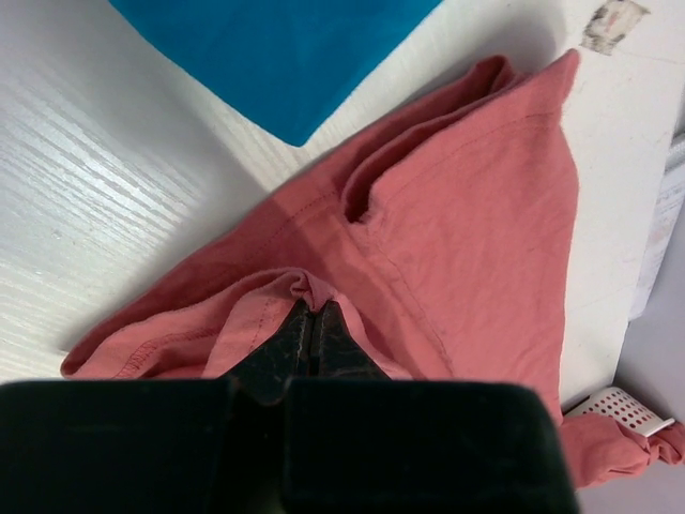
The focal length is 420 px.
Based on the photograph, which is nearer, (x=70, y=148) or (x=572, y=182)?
(x=70, y=148)

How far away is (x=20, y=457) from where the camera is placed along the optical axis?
0.031 meters

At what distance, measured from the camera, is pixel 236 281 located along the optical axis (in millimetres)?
180

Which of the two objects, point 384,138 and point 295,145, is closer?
point 295,145

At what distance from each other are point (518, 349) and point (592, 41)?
0.264 metres

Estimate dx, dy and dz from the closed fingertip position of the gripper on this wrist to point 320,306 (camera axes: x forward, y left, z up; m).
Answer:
(-0.016, -0.001, 0.002)

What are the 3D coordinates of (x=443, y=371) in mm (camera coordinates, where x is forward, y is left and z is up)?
(326, -85, -85)

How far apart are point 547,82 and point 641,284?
39.2cm

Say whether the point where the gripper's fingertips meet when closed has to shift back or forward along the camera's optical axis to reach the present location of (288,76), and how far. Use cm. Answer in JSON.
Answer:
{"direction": "back", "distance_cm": 5.0}

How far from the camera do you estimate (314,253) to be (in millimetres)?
189

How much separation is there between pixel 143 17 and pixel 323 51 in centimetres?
3.9

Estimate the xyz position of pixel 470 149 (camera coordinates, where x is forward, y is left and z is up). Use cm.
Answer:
(16.6, -5.4, 4.4)

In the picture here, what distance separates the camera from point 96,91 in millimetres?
116

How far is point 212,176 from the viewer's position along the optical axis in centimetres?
14.7

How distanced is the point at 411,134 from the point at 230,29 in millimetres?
85

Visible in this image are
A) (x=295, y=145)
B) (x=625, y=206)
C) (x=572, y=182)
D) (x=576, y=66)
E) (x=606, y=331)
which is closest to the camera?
(x=295, y=145)

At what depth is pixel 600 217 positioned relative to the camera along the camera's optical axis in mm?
286

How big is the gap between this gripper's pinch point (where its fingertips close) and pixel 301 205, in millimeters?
45

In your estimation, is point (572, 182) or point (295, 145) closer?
point (295, 145)

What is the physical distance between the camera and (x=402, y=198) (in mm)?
174

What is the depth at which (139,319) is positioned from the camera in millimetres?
172

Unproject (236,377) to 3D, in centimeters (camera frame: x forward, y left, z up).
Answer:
(7.9, 1.8, -2.2)

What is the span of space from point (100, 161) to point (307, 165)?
0.070 meters

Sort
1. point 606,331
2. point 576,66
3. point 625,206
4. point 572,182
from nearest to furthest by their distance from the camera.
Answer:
1. point 576,66
2. point 572,182
3. point 625,206
4. point 606,331

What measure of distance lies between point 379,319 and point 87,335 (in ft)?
0.487

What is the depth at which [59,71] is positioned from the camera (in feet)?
0.360

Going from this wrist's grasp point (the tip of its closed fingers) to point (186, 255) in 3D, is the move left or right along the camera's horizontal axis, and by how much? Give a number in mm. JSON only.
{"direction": "left", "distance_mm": 53}
